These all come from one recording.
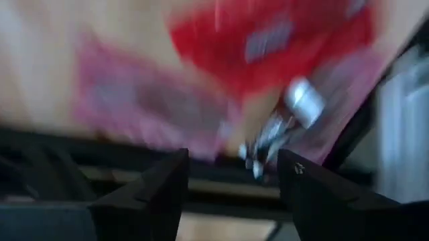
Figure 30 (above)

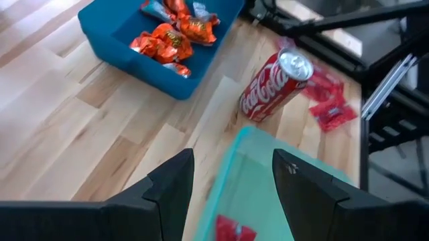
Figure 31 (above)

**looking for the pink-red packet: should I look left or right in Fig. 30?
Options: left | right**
left

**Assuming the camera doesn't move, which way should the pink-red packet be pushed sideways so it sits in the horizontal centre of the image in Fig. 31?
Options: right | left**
left

